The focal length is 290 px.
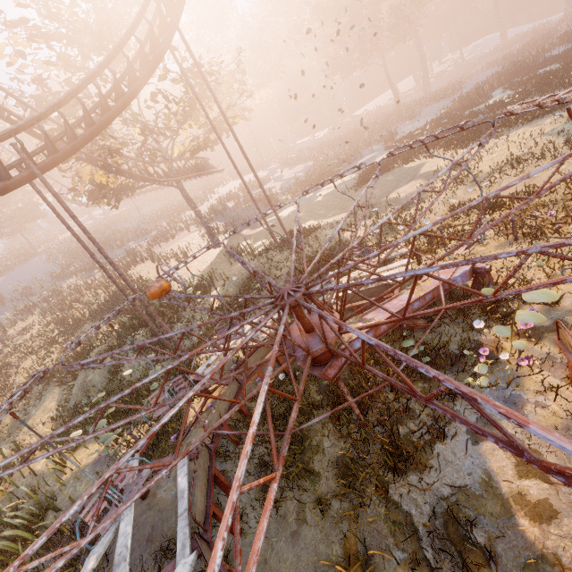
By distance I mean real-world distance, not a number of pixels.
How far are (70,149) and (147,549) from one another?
41.5 ft

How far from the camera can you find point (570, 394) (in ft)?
15.0

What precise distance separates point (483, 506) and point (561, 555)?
91cm

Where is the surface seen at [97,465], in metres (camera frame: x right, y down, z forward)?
(-6.19, 5.90, 9.41)

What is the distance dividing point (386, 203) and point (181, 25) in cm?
4852

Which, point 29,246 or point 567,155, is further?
point 29,246

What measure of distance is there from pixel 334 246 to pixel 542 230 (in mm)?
7323

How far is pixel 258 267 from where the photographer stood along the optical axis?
54.3 ft

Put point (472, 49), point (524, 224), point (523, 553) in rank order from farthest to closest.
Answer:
point (472, 49), point (524, 224), point (523, 553)

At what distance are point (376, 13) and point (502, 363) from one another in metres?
56.7

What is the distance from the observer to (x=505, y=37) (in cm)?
6034

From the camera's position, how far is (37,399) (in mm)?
15664

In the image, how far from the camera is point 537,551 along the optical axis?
3.45m

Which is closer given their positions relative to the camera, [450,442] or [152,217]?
[450,442]

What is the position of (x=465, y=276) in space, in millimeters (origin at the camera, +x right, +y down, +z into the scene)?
(4516, -236, 7207)

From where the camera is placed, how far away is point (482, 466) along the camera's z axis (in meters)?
4.38

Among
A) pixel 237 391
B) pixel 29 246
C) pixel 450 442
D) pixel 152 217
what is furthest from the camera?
pixel 29 246

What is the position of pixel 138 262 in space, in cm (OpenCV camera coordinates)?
(-1562, -252, 3039)

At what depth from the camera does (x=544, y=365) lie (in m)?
5.14

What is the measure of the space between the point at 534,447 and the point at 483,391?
3.64 feet

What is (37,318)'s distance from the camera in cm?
2703

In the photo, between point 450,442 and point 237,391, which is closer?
point 450,442

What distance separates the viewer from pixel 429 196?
13820 millimetres
